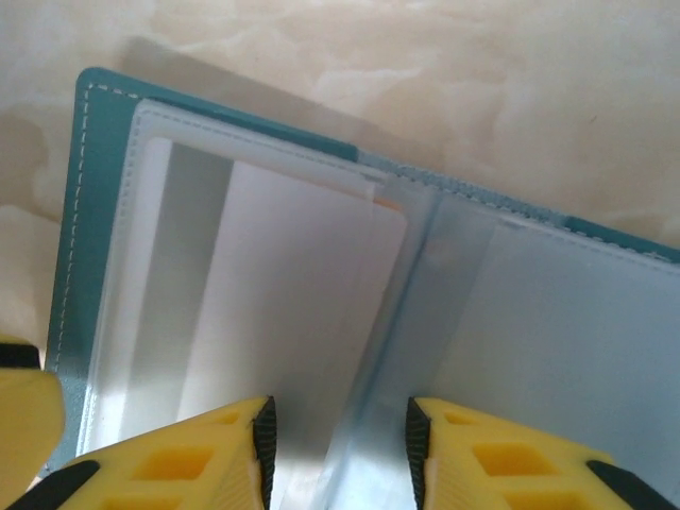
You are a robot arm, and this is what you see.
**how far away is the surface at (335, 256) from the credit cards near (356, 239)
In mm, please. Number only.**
6

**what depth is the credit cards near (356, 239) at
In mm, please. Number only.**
84

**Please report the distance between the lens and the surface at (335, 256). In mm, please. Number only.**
85

